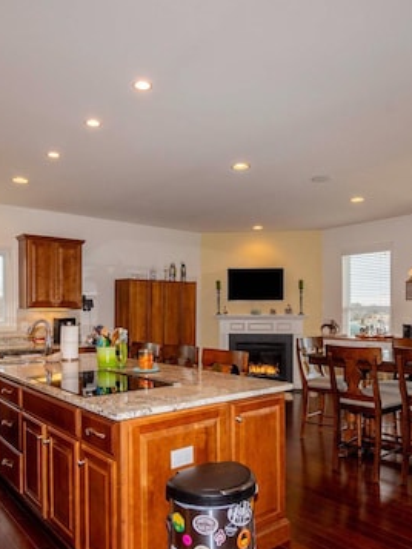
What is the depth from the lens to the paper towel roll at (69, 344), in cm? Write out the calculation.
Edge pixels: (68, 323), (68, 361)
True span parallel to the image plane ≈ 31.1 cm
Apparent span = 361 - 323 = 38 px
Focal length ≈ 450 px
Depth = focal length × true span / apparent span = 450 × 31.1 / 38 = 368.3 cm
